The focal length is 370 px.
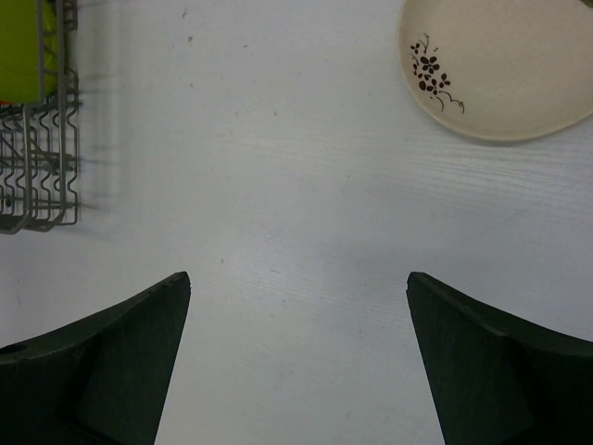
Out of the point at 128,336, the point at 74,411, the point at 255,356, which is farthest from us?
the point at 255,356

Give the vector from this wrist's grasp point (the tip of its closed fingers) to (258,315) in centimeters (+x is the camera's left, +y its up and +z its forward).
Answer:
(4.0, -6.6, 21.1)

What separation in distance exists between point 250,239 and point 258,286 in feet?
0.154

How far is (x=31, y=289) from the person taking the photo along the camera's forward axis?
1.754ft

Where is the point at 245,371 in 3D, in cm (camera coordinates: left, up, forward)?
(5.7, -15.0, 37.2)

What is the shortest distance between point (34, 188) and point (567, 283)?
619 mm

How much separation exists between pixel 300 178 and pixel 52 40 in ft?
1.181

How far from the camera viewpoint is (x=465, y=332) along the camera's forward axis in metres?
0.097

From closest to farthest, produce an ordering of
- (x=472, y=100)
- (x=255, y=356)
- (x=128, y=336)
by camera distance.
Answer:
1. (x=128, y=336)
2. (x=472, y=100)
3. (x=255, y=356)

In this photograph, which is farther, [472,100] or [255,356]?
[255,356]

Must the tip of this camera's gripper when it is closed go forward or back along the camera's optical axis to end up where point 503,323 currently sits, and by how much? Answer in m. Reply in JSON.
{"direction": "back", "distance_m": 0.059}

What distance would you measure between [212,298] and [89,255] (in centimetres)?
20.4

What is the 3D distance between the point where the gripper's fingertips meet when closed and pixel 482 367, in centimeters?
7.7

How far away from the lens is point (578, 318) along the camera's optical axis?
0.804ft

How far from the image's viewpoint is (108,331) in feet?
0.289

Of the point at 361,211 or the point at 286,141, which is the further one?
the point at 286,141

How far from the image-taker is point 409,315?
0.971 ft

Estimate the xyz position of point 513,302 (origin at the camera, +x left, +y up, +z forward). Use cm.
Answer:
(-15.4, -5.6, 26.2)

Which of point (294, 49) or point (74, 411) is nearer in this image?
point (74, 411)

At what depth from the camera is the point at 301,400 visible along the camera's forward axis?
0.345 metres

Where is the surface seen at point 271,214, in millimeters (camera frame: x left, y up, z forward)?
(28, 10, 346)

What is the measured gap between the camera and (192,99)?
1.238ft

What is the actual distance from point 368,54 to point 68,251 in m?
0.452

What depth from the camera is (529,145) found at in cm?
25.1

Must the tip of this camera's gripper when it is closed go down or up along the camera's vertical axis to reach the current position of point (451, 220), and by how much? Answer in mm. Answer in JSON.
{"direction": "up", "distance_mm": 27}

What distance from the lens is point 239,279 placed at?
36.7cm

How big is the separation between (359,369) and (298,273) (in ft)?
0.328
